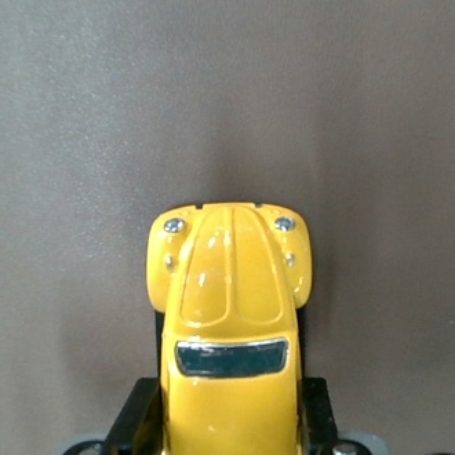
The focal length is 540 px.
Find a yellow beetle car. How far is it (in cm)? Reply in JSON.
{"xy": [226, 264], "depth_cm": 14.3}
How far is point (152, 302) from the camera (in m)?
0.15
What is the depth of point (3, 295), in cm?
16.3
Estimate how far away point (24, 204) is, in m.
0.16
